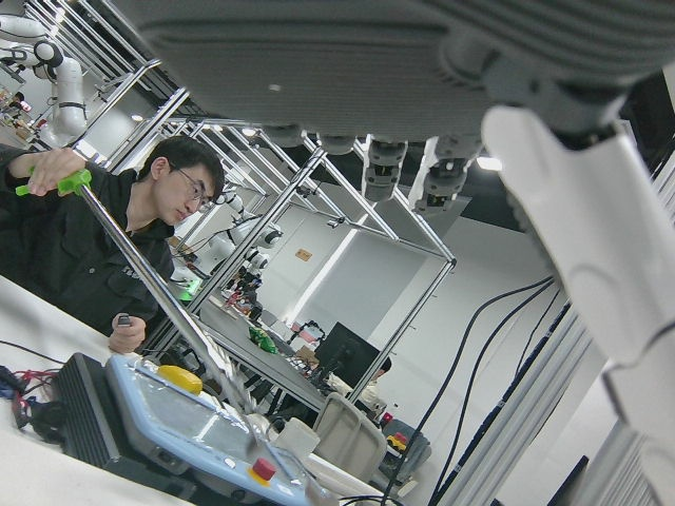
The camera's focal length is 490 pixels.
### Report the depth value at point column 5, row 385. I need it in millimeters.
602 millimeters

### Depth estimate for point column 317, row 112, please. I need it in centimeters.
10 centimeters

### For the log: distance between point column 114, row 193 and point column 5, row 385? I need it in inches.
26 inches

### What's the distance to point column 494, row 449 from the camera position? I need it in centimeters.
68 centimeters

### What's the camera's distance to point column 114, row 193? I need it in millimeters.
1175 millimeters

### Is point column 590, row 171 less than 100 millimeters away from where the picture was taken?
yes

